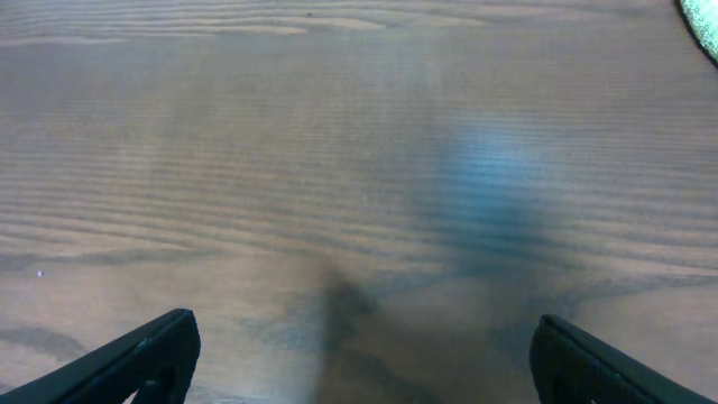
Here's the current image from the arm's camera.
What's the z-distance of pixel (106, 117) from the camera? Its depth is about 26.6cm.
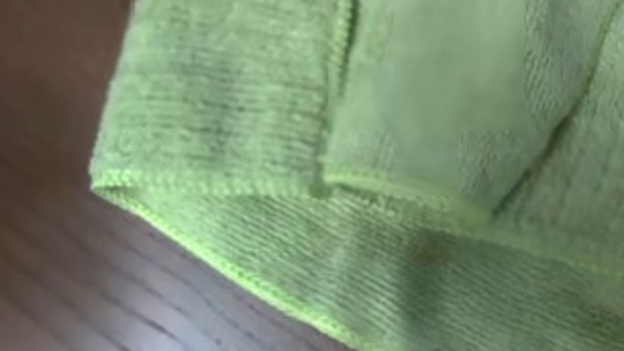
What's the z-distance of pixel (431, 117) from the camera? Its depth is about 15.4cm.
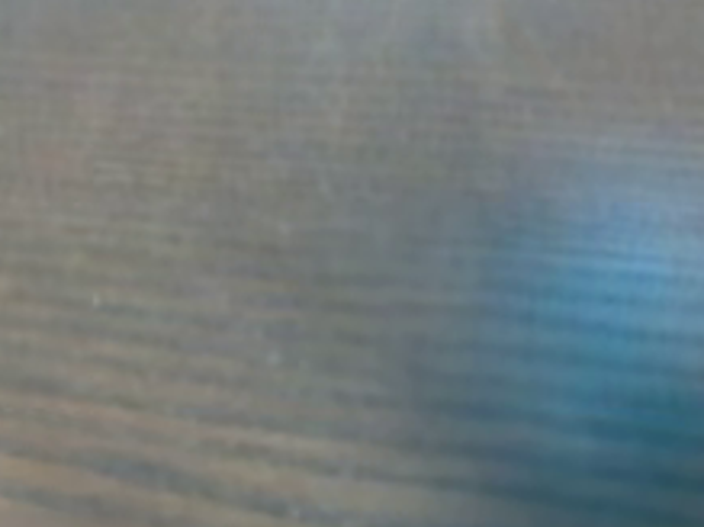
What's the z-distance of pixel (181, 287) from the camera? Its depth is about 21.4cm.
